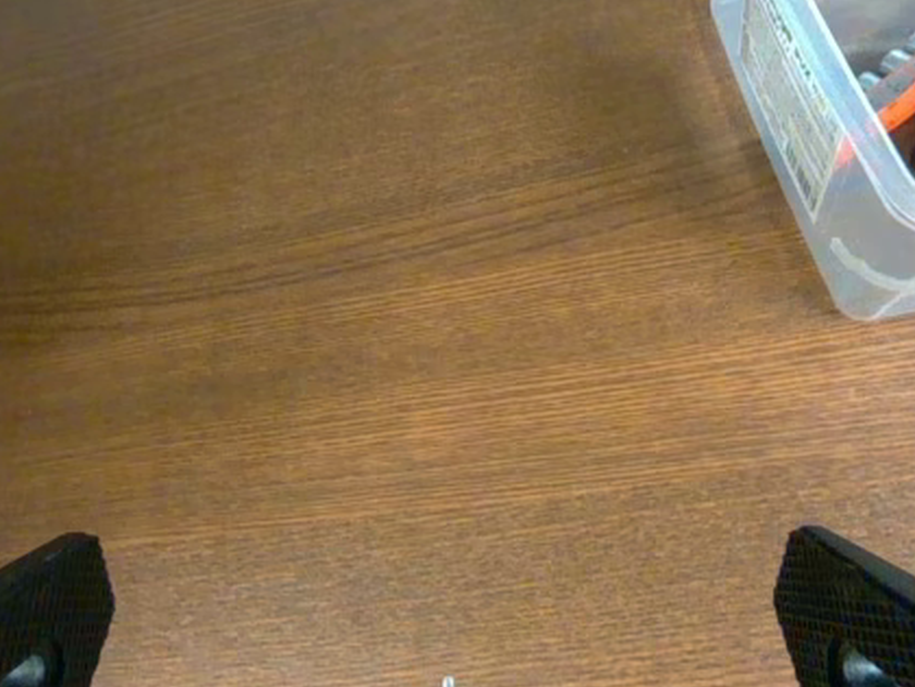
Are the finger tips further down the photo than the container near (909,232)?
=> Yes.
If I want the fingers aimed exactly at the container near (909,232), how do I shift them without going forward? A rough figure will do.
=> Right: 12 centimeters, then up: 1 centimeter.
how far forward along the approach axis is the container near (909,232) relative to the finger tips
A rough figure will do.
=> Approximately 10 centimeters.
